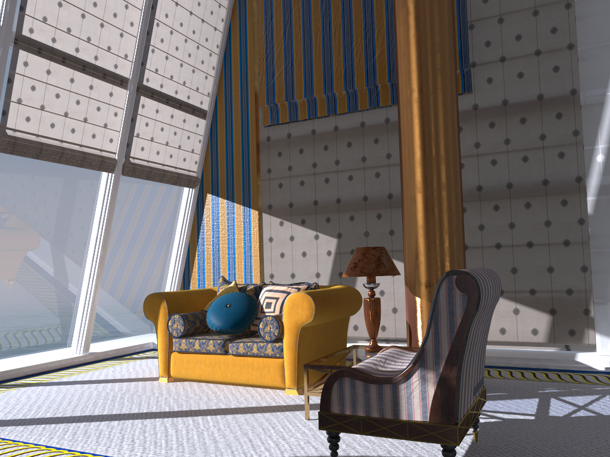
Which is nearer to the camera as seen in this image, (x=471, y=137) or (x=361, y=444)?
(x=361, y=444)

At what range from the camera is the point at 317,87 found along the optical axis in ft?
21.3

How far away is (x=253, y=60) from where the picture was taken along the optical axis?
706cm

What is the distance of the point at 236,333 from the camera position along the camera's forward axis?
4.65 meters

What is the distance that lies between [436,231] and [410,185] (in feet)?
1.41

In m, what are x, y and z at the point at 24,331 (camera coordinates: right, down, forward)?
(-14.39, 4.81, 26.02)

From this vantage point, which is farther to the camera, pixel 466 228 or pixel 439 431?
pixel 466 228

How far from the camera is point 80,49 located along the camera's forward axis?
17.5 feet

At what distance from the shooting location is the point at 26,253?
2597cm

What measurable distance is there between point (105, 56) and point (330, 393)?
4.68 meters

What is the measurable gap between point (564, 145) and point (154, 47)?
15.3 feet

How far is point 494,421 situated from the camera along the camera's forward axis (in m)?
3.34

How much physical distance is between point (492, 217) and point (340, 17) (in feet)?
9.88

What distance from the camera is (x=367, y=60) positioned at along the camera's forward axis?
20.4 feet

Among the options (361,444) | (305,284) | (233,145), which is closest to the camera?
(361,444)

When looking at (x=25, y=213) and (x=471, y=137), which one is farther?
(x=25, y=213)

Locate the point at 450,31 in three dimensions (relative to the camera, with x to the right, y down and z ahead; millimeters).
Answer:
(1087, -1647, 4299)

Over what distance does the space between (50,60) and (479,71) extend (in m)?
4.41

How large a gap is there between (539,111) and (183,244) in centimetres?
476

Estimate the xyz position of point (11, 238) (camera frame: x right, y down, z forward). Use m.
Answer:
(-14.68, 0.20, 25.45)

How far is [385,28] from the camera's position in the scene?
20.1 ft

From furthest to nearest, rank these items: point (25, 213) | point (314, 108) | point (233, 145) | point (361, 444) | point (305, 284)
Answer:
1. point (25, 213)
2. point (233, 145)
3. point (314, 108)
4. point (305, 284)
5. point (361, 444)

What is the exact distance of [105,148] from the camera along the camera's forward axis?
5.84m
